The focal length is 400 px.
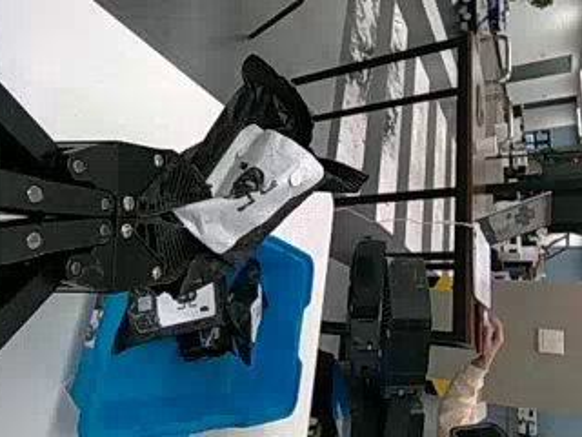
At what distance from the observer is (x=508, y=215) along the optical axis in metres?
1.237

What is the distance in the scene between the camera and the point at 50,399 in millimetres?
384

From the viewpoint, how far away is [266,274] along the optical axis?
64.5cm

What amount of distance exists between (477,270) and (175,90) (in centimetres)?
107.8

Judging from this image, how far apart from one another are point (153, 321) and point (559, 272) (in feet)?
31.386

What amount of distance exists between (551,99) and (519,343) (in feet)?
27.572

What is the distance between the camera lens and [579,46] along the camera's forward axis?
759.0 cm

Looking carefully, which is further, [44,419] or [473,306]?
[473,306]

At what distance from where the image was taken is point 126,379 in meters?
0.451

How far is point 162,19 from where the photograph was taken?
149.7 cm

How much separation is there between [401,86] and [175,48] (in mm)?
2762

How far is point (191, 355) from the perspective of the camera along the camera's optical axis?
0.469 meters

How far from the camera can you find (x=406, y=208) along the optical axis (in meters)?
3.770

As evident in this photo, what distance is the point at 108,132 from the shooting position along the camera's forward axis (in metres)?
0.444

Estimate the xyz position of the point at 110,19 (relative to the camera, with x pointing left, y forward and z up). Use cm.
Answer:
(19.8, 45.1, 22.0)

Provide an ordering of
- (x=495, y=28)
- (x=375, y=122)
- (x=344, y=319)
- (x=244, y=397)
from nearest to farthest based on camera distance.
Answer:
(x=244, y=397)
(x=344, y=319)
(x=375, y=122)
(x=495, y=28)

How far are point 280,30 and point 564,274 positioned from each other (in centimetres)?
847.4

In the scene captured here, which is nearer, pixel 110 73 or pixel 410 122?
pixel 110 73

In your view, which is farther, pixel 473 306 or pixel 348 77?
pixel 348 77

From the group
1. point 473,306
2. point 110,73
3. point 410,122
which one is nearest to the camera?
point 110,73

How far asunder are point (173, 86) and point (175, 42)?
3.850ft

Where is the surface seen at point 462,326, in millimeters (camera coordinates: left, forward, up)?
(-519, 1142, -328)

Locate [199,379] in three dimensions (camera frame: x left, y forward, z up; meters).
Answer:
(0.120, 0.533, -0.213)
